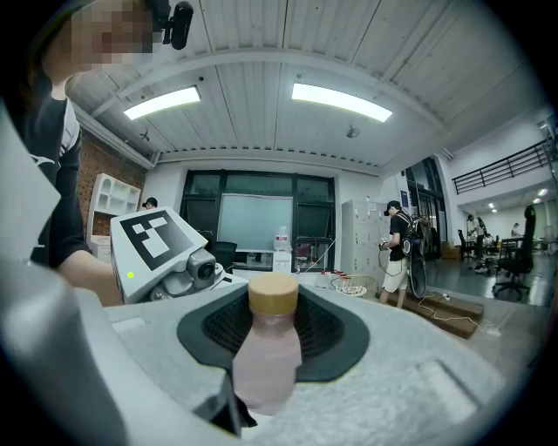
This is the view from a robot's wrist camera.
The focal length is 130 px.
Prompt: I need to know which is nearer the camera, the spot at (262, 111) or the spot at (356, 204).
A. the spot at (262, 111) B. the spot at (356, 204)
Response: A

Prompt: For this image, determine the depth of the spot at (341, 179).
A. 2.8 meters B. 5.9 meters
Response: A

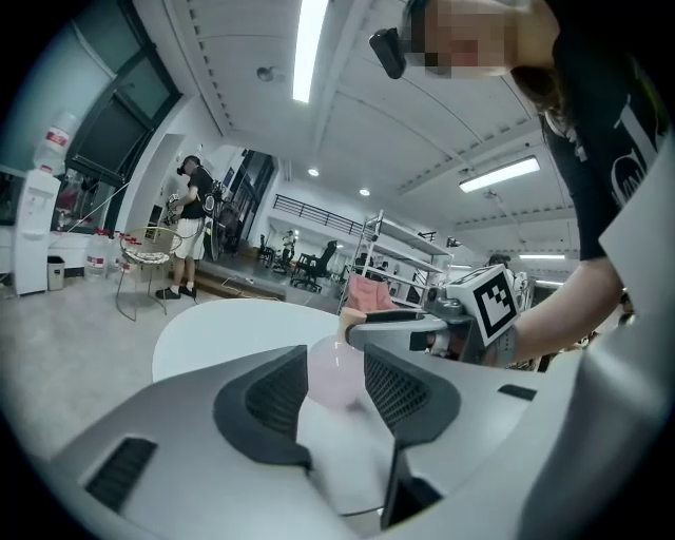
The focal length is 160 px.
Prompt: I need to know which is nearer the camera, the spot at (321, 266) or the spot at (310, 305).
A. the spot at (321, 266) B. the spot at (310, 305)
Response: B

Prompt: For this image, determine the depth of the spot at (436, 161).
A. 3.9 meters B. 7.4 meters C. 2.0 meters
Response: C

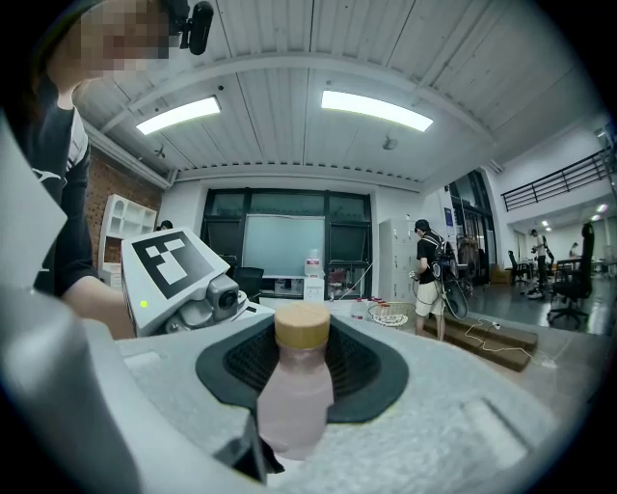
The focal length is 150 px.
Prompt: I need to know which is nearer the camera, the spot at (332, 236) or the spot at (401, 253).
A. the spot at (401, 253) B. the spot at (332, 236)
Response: A

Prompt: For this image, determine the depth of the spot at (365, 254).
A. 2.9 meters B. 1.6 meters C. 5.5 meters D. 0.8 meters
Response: A

